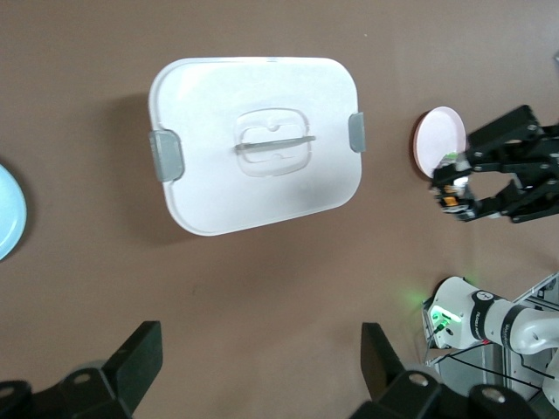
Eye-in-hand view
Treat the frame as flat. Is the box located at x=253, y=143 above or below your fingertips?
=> Above
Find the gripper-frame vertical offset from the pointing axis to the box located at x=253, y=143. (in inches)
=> Up by 5.2 inches
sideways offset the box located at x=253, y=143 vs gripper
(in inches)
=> Left by 1.2 inches
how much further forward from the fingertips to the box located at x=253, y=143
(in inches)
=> 12.8 inches
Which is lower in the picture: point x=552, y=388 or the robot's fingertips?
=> Point x=552, y=388
